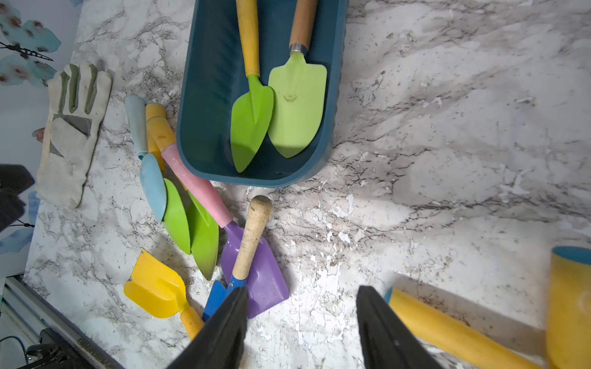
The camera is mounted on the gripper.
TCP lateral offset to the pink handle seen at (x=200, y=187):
Left: 0.10 m
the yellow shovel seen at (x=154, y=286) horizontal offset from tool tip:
Left: 0.20 m
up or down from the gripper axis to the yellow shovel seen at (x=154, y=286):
Down
